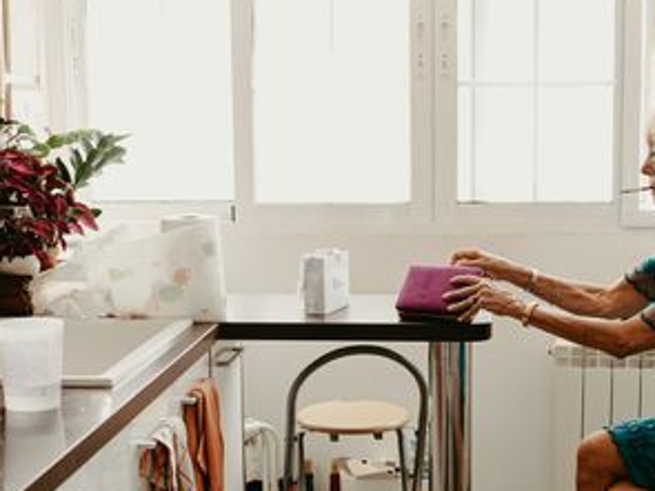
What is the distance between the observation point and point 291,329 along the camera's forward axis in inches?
120

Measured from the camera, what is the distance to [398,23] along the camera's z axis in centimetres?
403

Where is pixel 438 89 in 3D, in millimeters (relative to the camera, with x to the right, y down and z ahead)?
(330, -461, 4016)

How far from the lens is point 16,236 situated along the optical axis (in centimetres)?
304

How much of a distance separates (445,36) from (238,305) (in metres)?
1.14

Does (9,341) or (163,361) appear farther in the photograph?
(163,361)

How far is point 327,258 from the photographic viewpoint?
10.4 feet

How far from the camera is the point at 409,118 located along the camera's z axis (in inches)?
159

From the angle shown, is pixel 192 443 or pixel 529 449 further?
pixel 529 449

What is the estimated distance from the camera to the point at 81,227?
3.22m

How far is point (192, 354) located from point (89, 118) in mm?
1563

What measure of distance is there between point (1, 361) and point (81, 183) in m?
1.12

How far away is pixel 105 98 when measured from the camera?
13.8 feet

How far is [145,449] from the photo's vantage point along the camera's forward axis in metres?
2.45

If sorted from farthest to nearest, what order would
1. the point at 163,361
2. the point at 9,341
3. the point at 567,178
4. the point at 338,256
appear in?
the point at 567,178
the point at 338,256
the point at 163,361
the point at 9,341

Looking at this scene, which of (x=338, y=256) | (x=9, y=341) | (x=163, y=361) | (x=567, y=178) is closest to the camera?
(x=9, y=341)

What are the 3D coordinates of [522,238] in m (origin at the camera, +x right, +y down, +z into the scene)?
(0.58, -0.02, 4.00)

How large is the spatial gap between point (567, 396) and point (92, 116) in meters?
1.66

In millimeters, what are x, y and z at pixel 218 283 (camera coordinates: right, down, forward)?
(-248, 87, 3125)

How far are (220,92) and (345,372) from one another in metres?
0.93

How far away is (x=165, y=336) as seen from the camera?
2.85 meters

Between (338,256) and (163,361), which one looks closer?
(163,361)

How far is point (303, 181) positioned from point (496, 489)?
111 cm
